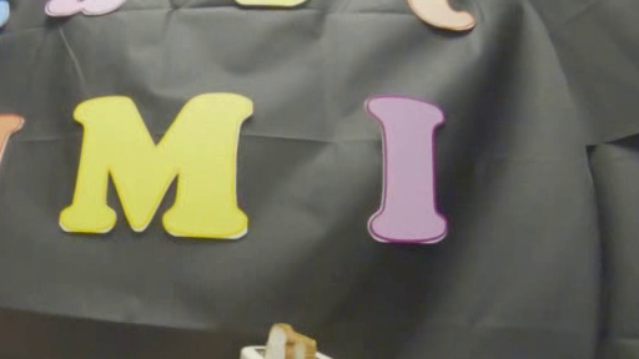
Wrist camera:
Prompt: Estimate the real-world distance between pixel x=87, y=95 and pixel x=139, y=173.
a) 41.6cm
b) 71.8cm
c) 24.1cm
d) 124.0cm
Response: c) 24.1cm

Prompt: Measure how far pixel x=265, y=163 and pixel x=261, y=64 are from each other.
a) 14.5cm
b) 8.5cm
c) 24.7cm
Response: c) 24.7cm

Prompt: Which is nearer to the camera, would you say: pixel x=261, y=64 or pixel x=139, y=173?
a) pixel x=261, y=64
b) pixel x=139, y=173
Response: b) pixel x=139, y=173

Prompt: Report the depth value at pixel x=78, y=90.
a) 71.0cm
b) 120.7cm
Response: a) 71.0cm

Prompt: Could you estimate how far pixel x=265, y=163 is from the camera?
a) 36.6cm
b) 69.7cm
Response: b) 69.7cm

